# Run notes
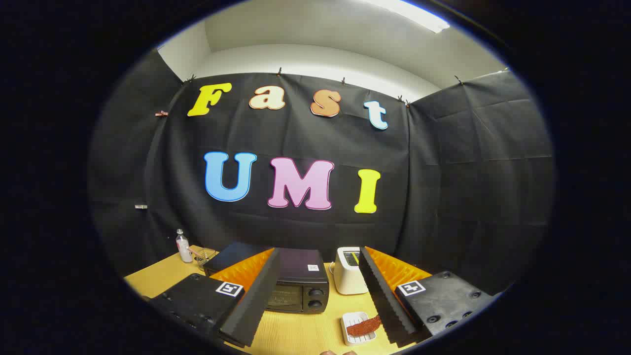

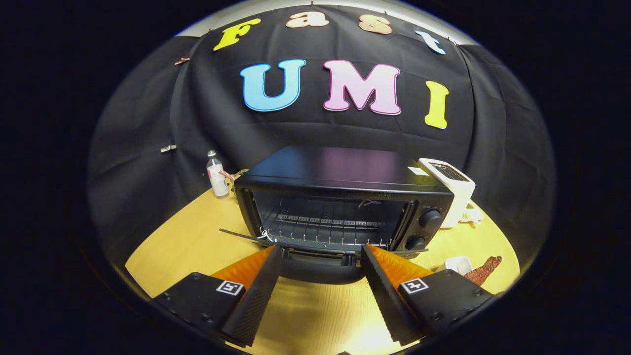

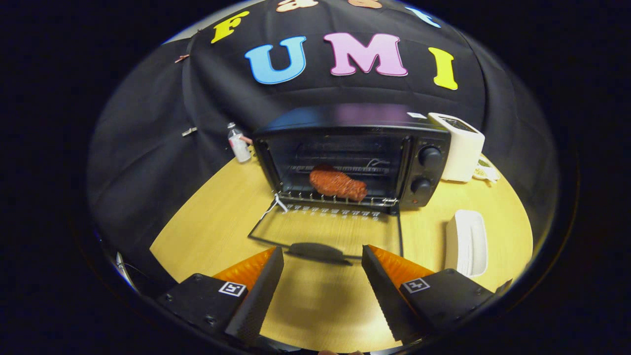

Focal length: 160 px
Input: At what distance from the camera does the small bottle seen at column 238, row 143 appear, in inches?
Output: 20.6
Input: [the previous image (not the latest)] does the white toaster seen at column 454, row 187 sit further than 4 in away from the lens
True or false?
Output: True
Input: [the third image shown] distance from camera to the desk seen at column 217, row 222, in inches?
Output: 13.7
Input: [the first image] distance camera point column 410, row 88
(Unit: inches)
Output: 44.6
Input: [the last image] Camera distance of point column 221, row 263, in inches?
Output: 9.7
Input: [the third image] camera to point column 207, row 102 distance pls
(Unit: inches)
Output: 24.2
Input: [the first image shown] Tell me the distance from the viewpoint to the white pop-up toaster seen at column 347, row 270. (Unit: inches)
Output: 16.9
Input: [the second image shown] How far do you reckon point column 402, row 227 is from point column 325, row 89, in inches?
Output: 26.9
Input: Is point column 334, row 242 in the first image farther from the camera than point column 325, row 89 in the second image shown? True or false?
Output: True
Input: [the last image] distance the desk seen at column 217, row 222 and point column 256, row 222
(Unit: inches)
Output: 5.0
